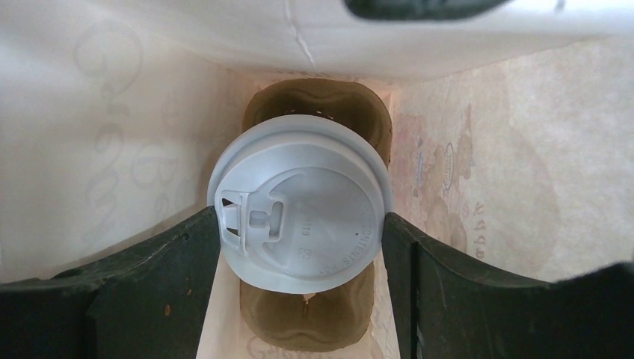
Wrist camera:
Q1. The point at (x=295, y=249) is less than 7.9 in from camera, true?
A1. Yes

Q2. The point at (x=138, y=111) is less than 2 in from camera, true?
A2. No

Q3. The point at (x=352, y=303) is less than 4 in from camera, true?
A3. No

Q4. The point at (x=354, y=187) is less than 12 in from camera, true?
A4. Yes

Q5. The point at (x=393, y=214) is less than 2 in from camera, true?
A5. No

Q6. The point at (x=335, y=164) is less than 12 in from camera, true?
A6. Yes

